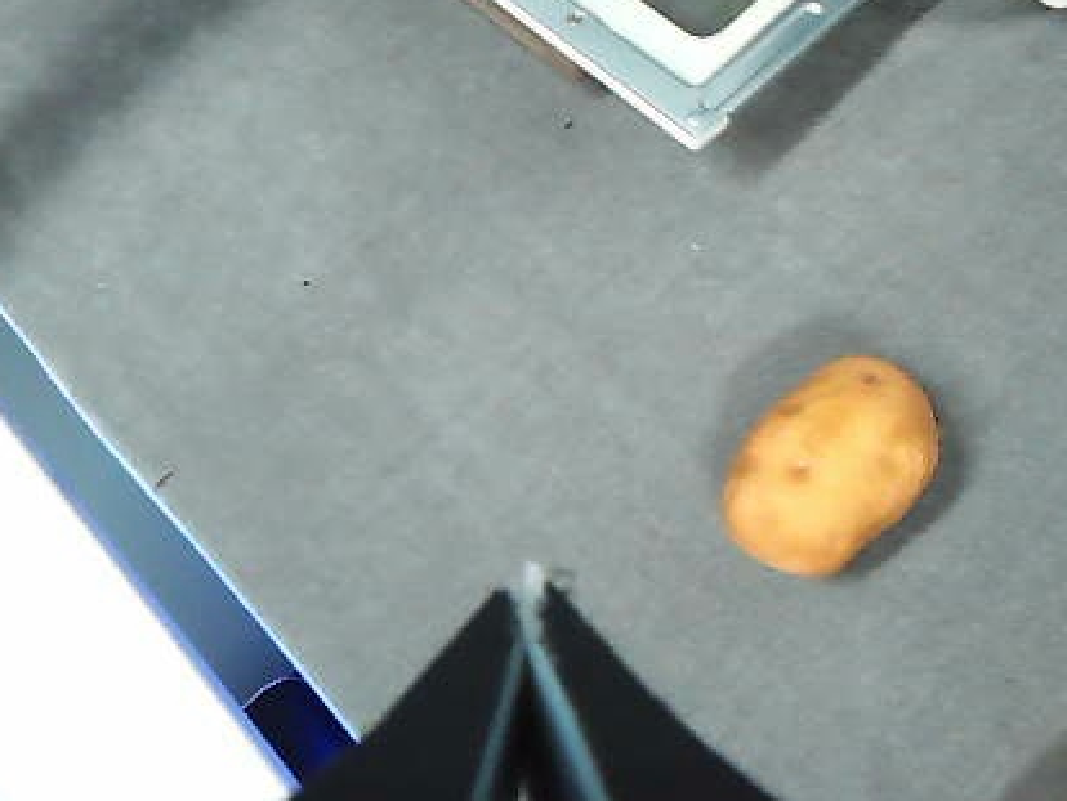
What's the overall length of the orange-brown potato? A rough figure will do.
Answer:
9 cm
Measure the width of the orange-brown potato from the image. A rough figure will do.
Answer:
6 cm
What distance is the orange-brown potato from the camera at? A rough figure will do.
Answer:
42 cm
